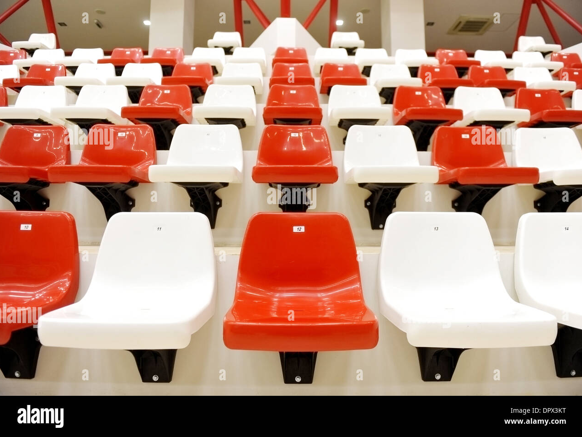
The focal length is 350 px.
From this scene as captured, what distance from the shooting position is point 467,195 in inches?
52.4

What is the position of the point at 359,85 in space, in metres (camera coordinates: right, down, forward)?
(0.45, -0.89, 2.36)

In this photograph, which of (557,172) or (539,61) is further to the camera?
(539,61)

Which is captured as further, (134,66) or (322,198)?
(134,66)

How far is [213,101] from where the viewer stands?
6.69ft

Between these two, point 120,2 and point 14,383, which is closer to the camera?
point 14,383

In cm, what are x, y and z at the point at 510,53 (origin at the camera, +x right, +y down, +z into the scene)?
(449, -337, 725)

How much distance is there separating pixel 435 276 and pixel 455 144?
2.33ft

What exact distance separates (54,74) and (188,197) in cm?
231

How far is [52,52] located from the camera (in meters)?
3.64

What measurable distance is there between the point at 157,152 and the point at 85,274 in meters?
0.69

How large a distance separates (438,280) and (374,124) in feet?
3.39

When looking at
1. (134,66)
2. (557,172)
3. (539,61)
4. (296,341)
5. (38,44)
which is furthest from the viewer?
(38,44)

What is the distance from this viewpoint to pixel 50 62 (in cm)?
314

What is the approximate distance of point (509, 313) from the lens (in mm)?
885

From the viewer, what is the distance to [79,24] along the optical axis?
280 inches

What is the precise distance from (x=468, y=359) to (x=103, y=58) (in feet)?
12.7

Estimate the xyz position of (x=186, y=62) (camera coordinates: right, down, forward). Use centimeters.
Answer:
(-87, -130, 297)

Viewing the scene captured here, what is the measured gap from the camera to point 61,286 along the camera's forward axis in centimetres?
102

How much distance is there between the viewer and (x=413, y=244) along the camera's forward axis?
1059mm

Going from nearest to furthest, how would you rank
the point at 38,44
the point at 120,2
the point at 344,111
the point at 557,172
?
the point at 557,172
the point at 344,111
the point at 38,44
the point at 120,2

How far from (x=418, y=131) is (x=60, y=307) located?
1.65m

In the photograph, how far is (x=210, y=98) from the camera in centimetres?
206
